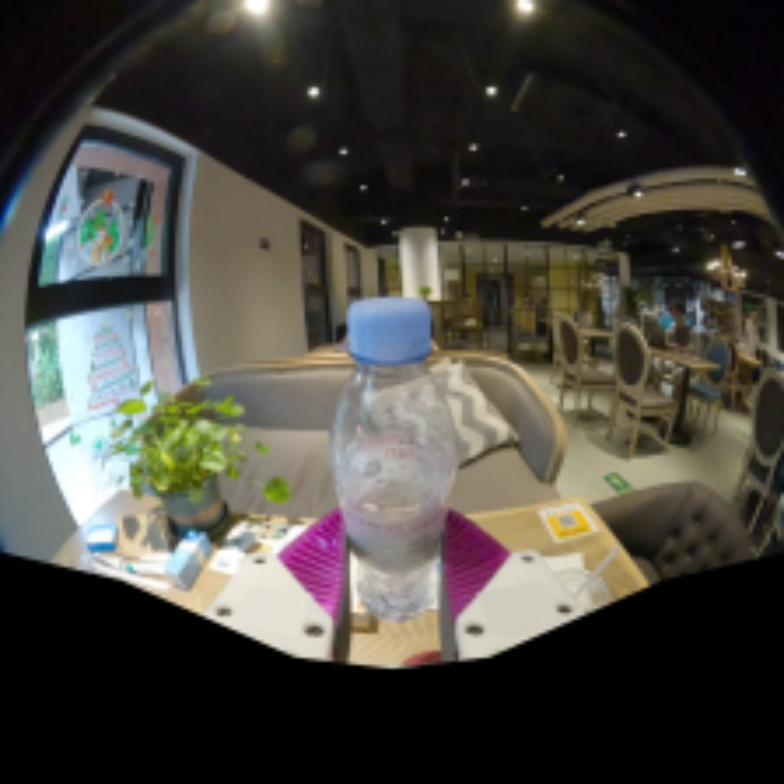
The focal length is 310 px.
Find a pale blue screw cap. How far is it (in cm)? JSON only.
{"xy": [390, 330], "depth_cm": 8.0}
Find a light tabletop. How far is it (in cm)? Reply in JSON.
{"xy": [621, 572], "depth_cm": 30.2}
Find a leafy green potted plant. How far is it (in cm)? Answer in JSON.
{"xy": [169, 449], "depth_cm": 38.5}
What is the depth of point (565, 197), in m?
3.434
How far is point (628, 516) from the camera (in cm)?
54.4
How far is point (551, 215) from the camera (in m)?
4.260
